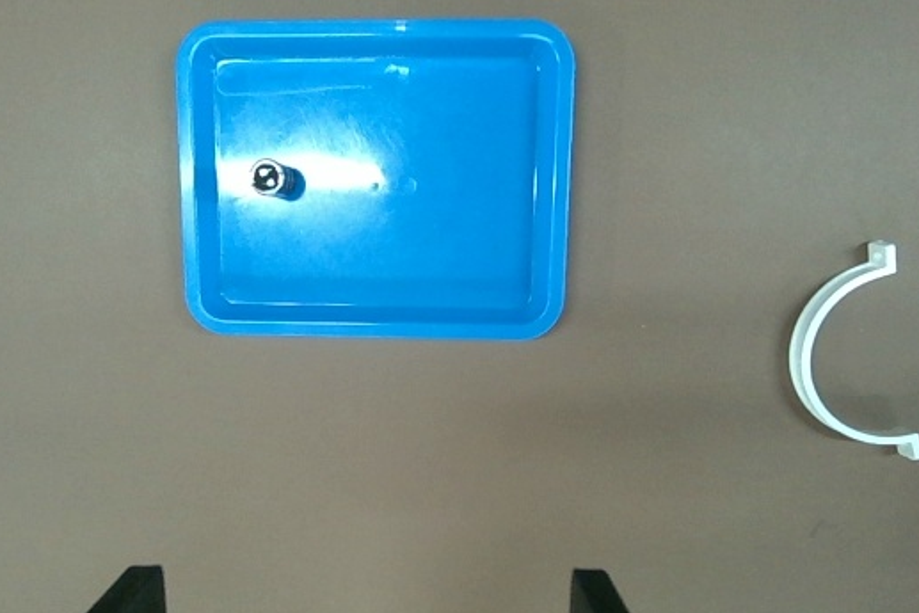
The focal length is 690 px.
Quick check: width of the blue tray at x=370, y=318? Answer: ~33.4 cm
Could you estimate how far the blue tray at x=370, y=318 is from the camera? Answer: ~61.7 cm
